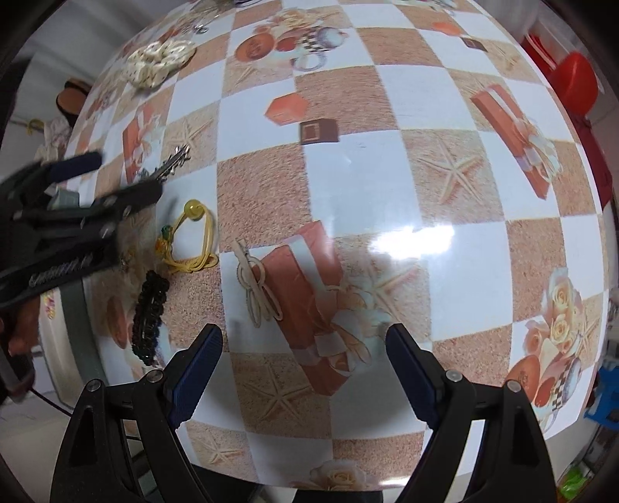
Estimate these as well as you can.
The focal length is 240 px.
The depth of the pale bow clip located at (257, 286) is 14.5 cm.
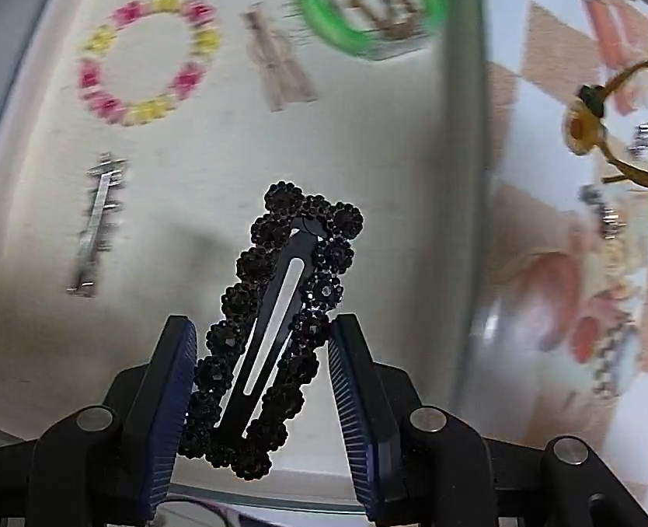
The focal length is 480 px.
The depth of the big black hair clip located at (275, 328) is 12.9 cm.
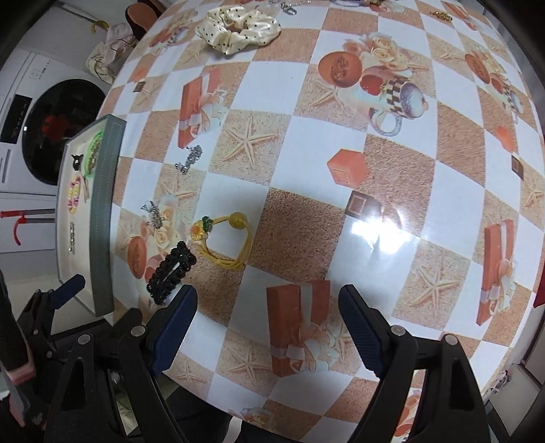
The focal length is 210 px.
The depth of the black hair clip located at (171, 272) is 19.5 cm.
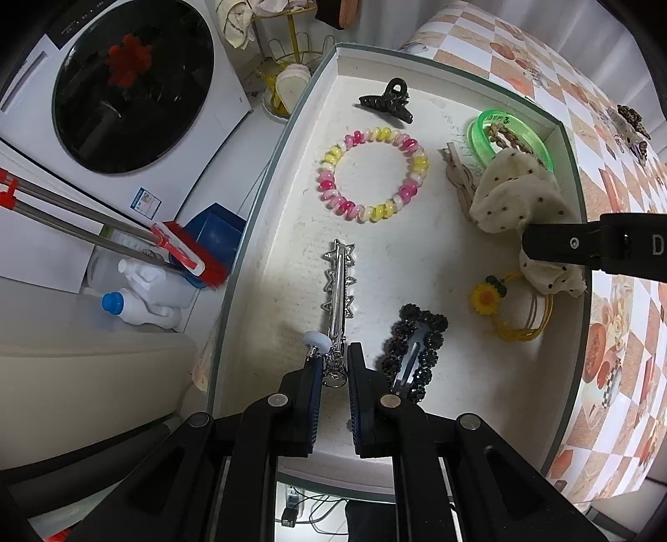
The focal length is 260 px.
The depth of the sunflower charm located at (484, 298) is 13.4 cm.
